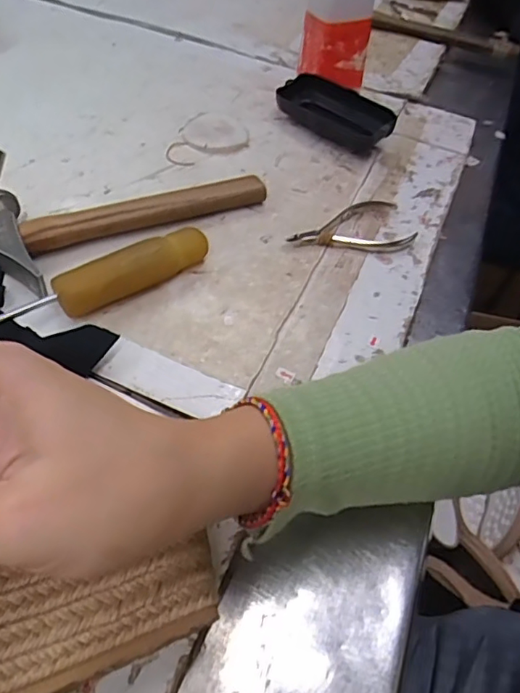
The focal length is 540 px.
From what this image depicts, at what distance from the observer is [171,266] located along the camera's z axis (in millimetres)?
347

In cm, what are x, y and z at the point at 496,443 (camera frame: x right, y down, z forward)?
(10.8, 4.4, 25.5)

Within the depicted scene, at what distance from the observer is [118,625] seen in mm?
199

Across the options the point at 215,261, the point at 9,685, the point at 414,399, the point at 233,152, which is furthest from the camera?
the point at 233,152

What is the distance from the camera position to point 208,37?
23.74 inches

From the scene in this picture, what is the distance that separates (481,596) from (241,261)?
625 mm

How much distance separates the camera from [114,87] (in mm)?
505

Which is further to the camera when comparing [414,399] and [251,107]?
[251,107]

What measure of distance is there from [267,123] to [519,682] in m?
0.474

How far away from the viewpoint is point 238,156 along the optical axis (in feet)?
1.513

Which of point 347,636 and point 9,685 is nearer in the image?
point 9,685

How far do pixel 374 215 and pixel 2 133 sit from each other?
326 millimetres

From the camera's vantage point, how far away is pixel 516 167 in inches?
31.87

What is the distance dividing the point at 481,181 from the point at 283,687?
1.486 ft

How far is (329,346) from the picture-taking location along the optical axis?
13.36 inches

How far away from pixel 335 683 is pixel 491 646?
0.738 feet

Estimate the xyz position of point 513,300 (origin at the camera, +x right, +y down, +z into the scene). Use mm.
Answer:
(594, -110, 1280)

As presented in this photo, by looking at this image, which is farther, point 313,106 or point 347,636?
point 313,106

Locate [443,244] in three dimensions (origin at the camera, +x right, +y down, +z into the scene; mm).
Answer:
(150, -84, 440)

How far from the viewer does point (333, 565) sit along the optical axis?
10.82 inches

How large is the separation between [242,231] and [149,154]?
12.6 cm

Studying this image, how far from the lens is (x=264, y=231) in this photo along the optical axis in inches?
15.83

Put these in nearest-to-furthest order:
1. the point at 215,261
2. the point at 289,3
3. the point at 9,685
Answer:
1. the point at 9,685
2. the point at 215,261
3. the point at 289,3
